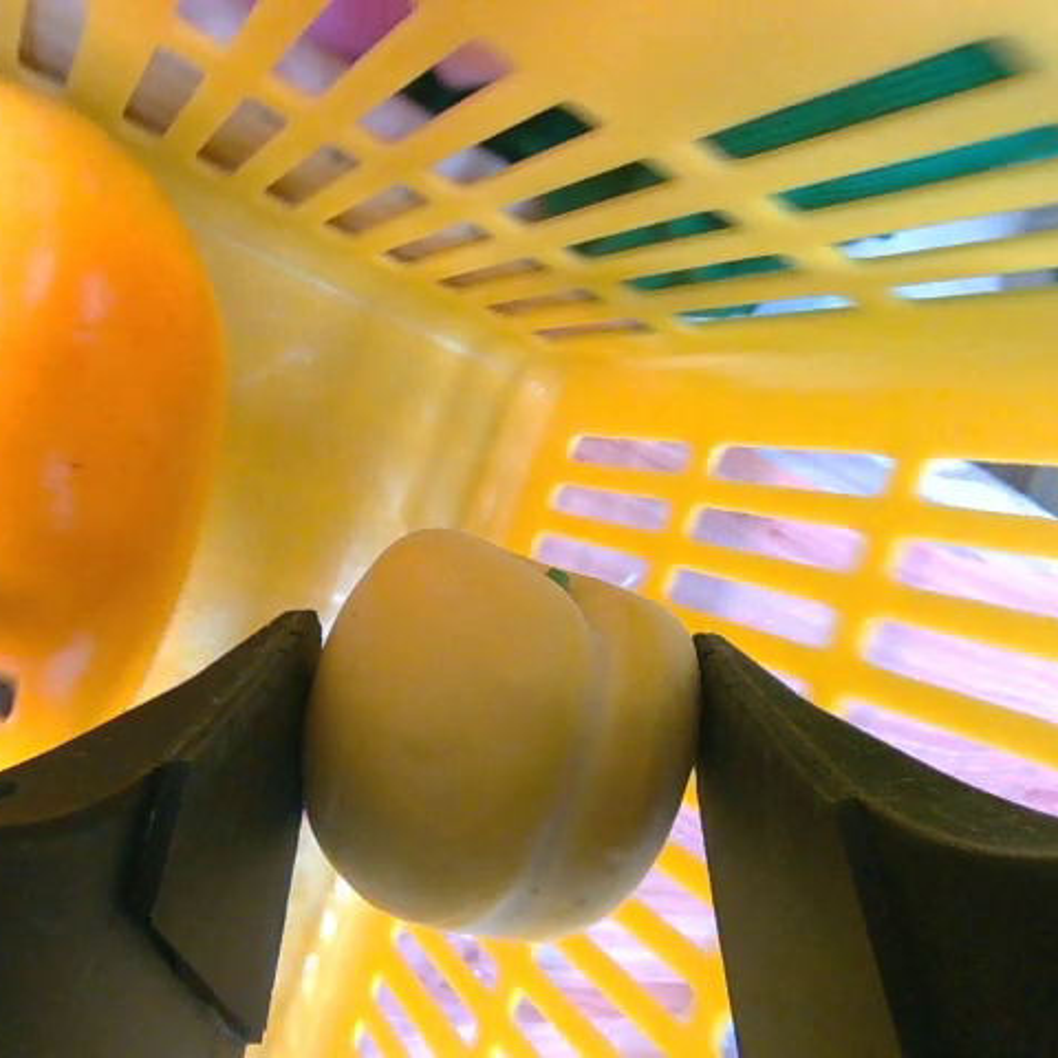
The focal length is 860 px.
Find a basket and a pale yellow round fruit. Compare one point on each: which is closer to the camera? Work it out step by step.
Basket: pixel (783, 318), depth ≈ 16.4 cm
Pale yellow round fruit: pixel (503, 721), depth ≈ 10.9 cm
Comparison: 10.9 < 16.4
Answer: pale yellow round fruit
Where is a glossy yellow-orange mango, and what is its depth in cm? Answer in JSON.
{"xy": [18, 395], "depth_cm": 12.9}
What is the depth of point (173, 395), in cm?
14.5
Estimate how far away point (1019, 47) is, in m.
0.083
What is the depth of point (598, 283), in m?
0.173
